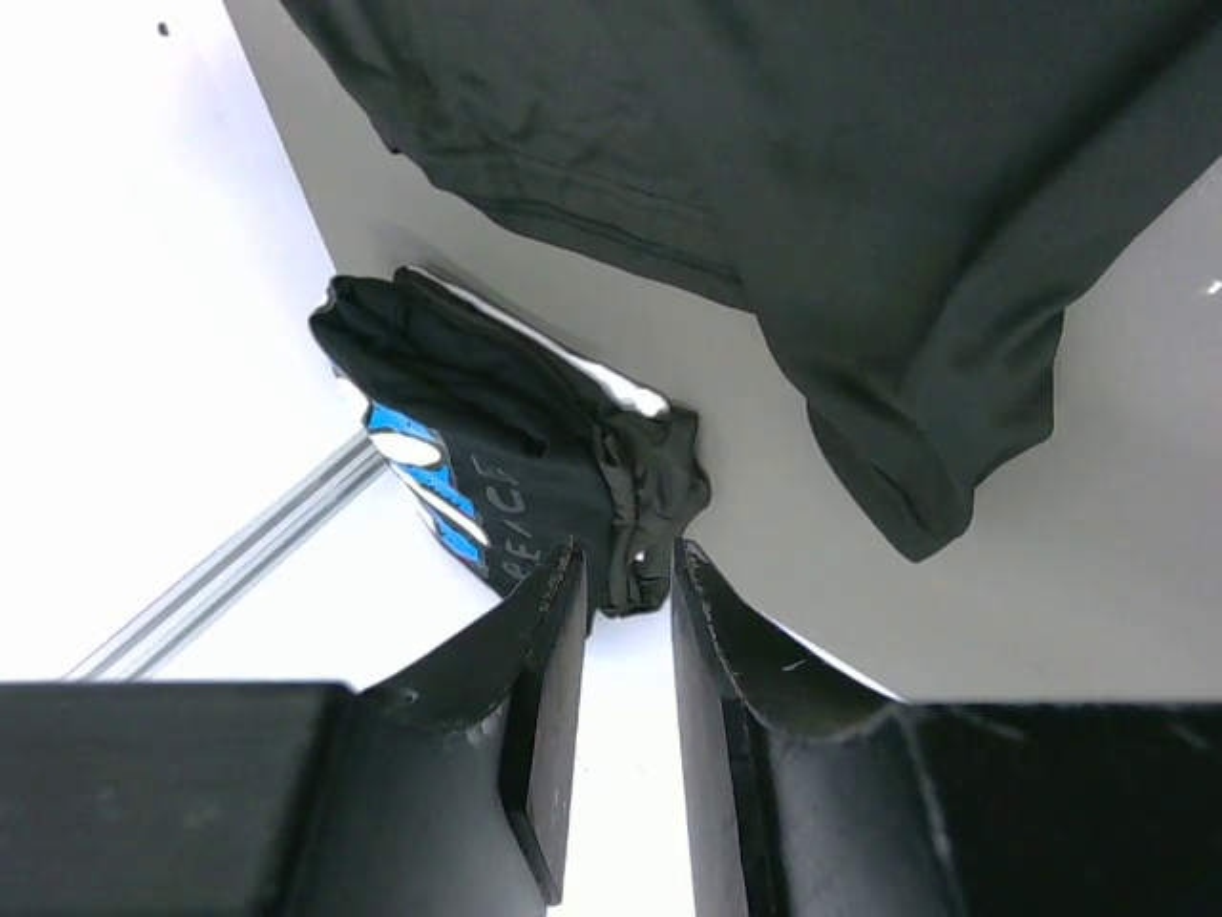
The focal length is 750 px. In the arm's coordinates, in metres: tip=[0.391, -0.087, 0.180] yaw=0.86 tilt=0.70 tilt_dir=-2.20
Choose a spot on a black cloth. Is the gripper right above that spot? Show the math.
Black cloth: pixel (902, 180)
Where the gripper would land: (964, 203)
Gap right in the image ≈ -0.021 m
Gap up in the image ≈ 0.001 m
Image right, in the arm's axes = (cos(yaw), sin(yaw)) = (cos(0.86), sin(0.86)) = (0.652, 0.758)
Image up, in the arm's axes = (-sin(yaw), cos(yaw)) = (-0.758, 0.652)
Move = gap right × image right + gap up × image up = -0.021 × (0.652, 0.758) + 0.001 × (-0.758, 0.652) = (-0.014, -0.015) m
New position = tip + move = (0.391, -0.087) + (-0.014, -0.015) = (0.377, -0.102) m
Distance to move = √((-0.014)² + (-0.015)²) = 0.021 m
Lined up (within 0.02 m)? 0.021 ≥ 0.02, so no
